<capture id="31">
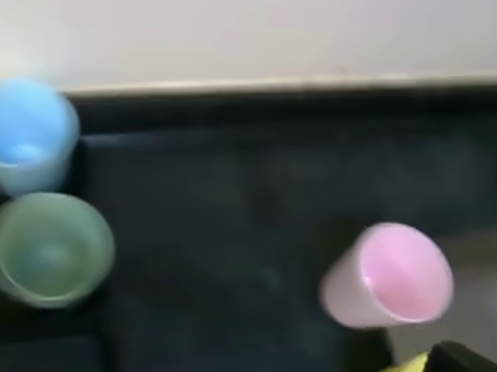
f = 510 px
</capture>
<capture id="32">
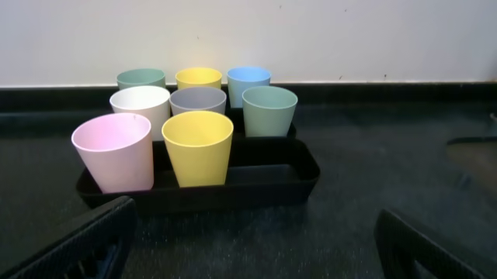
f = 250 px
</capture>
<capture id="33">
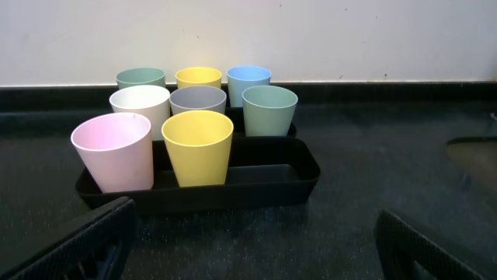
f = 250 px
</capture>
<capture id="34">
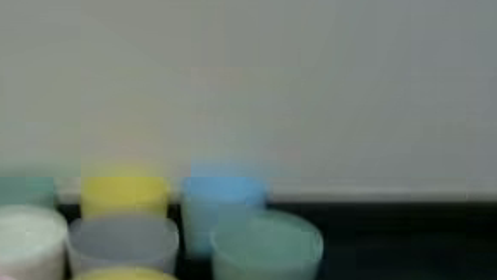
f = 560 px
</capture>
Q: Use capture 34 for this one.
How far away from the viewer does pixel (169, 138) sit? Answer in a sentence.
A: The estimated depth of pixel (169, 138) from the camera is 19.4 in.
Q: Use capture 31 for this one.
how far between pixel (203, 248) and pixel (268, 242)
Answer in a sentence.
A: Going straight from pixel (203, 248) to pixel (268, 242) covers 2.5 in.
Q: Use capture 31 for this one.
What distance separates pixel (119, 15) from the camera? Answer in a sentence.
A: Pixel (119, 15) is at a depth of 13.2 in.
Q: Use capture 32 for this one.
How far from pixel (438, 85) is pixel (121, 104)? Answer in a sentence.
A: A straight line from pixel (121, 104) to pixel (438, 85) would be 24.9 in long.
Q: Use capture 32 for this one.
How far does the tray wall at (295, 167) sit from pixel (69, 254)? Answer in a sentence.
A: Pixel (69, 254) and the tray wall at (295, 167) are 11.7 in apart.
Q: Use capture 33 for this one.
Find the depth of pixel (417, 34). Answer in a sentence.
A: The camera sees pixel (417, 34) at a depth of 19.2 in.
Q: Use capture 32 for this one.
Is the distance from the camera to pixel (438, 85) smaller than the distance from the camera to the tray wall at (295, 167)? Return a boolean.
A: False
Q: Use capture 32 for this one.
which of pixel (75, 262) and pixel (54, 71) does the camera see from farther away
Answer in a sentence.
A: Checking pixel (75, 262) against pixel (54, 71), the farther from the camera turns out to be pixel (54, 71).
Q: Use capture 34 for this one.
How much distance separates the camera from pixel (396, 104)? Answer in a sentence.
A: As far as I can tell, pixel (396, 104) is 21.1 in from the camera.
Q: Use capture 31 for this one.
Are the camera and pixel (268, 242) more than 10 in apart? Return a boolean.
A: True
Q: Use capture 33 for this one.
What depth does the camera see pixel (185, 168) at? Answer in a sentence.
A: The range from the camera to pixel (185, 168) is 9.9 in.
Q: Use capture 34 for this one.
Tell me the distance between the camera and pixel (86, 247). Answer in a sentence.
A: The camera is separated from pixel (86, 247) by 14.8 in.
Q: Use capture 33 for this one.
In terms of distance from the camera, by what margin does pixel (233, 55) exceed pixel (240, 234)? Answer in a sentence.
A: Depth-wise, pixel (233, 55) exceeds pixel (240, 234) by 7.5 in.
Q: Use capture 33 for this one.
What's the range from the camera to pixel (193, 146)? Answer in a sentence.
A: Pixel (193, 146) appears at a camera distance of 9.1 in.
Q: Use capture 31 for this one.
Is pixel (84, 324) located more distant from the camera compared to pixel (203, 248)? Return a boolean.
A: False
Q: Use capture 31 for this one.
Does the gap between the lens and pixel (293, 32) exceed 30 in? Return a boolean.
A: False
